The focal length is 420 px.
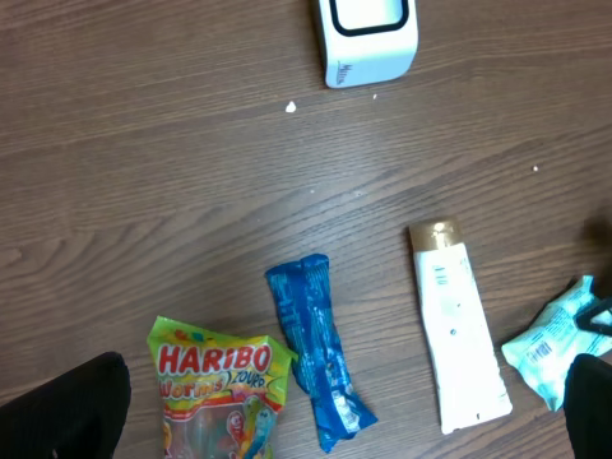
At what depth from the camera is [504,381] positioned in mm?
420

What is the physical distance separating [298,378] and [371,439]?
10.6 cm

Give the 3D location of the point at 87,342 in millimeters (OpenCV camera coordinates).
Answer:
(-203, 106, 403)

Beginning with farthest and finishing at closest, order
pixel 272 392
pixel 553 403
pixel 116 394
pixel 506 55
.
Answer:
pixel 506 55 → pixel 553 403 → pixel 272 392 → pixel 116 394

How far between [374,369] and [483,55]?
36.1cm

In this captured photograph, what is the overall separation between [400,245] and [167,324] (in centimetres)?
24.2

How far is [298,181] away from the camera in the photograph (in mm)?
424

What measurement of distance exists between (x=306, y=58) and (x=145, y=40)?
16.1 centimetres

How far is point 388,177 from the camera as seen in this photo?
429 mm

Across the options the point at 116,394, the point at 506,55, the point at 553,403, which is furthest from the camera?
the point at 506,55

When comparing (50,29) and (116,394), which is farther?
(50,29)

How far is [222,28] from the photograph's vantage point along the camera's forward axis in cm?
43.2

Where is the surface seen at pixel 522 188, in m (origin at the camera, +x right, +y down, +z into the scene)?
(0.238, -0.046, 0.436)

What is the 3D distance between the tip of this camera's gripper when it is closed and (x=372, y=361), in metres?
0.340

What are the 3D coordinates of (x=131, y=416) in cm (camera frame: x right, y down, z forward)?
(-16.2, 17.5, 40.0)

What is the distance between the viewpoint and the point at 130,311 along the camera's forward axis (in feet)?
1.335

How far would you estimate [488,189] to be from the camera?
0.434 metres

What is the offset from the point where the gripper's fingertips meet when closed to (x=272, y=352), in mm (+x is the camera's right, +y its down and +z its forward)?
(-37, 77, 281)

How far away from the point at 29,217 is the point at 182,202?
0.459ft

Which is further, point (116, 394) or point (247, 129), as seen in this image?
point (247, 129)

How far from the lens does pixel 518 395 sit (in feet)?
1.376

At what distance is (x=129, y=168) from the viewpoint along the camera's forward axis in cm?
41.7

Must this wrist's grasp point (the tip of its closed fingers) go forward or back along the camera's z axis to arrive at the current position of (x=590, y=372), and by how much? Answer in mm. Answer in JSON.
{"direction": "back", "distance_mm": 17}

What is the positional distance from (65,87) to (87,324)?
0.229 m

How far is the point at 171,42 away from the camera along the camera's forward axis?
42.9cm

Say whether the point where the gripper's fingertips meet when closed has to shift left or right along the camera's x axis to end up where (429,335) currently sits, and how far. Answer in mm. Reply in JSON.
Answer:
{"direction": "right", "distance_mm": 115}

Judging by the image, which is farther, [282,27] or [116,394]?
[282,27]
